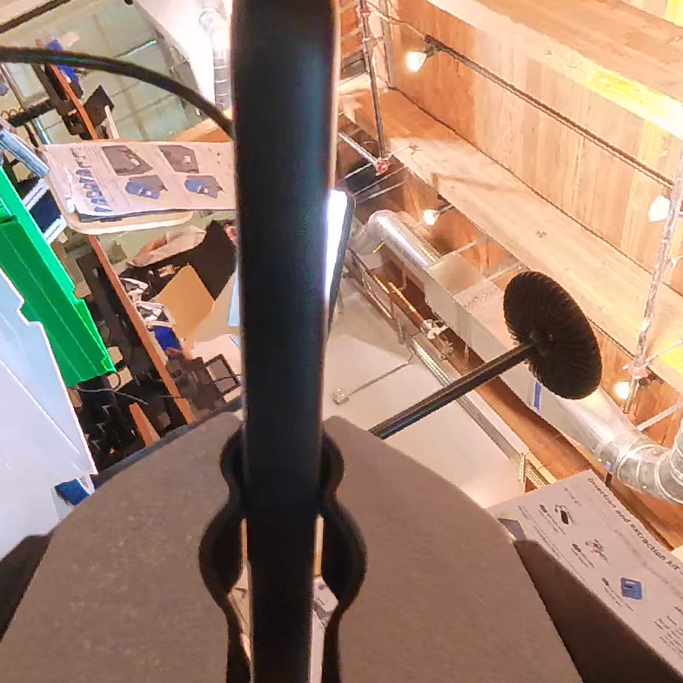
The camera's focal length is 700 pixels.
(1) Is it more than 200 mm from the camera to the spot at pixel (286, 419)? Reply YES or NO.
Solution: NO
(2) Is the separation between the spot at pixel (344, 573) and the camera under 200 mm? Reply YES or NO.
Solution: YES
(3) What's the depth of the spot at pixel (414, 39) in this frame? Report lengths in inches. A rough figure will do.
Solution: 208 in or so.
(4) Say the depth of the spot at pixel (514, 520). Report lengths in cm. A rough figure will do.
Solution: 79 cm from the camera.
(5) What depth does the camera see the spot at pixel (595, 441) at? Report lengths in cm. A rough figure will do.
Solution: The depth is 381 cm.
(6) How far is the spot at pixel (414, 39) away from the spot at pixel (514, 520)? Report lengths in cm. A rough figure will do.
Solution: Straight line: 500 cm.
